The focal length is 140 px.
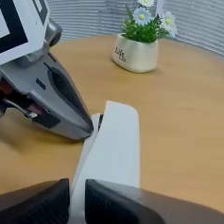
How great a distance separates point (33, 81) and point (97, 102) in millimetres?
169

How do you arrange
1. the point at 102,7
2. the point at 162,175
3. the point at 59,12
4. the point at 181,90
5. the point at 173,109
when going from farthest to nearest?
the point at 59,12, the point at 102,7, the point at 181,90, the point at 173,109, the point at 162,175

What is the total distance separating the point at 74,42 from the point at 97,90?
402 millimetres

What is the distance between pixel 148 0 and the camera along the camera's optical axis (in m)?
0.30

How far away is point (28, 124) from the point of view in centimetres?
20.8

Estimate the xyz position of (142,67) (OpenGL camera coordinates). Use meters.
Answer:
(0.083, 0.116, -0.375)

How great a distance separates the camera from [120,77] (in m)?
0.36

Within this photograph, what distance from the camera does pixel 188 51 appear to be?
2.143 ft

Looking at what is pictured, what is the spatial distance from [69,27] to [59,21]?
0.408ft

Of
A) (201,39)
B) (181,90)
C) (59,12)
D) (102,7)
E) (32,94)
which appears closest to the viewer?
(32,94)

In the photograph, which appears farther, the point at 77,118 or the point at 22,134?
the point at 22,134

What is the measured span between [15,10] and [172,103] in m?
0.30

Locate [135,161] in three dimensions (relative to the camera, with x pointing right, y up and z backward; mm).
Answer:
(32, -63, -182)

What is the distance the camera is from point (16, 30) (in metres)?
0.06

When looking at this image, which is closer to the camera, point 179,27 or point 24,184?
point 24,184

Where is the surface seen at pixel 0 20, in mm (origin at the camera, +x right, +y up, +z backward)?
(-58, 52, -54)

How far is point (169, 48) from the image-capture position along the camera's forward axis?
63.3 cm

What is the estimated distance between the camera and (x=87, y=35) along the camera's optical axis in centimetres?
106.6

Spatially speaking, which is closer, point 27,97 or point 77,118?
point 27,97

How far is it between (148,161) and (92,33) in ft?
3.62

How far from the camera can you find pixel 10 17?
55 mm

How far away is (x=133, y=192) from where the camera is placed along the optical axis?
8.6cm

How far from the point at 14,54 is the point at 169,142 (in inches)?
8.99
